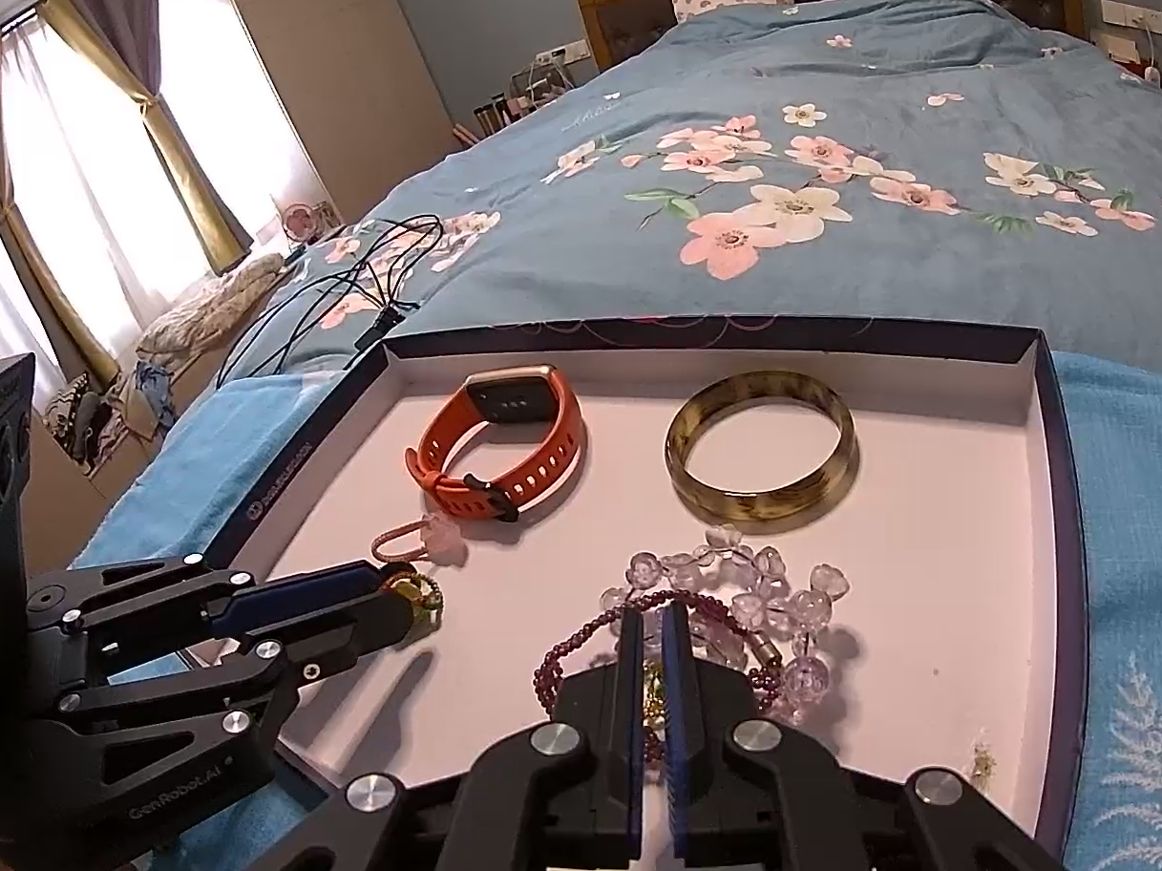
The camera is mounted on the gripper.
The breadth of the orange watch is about 7 centimetres.
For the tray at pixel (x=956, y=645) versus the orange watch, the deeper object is the orange watch.
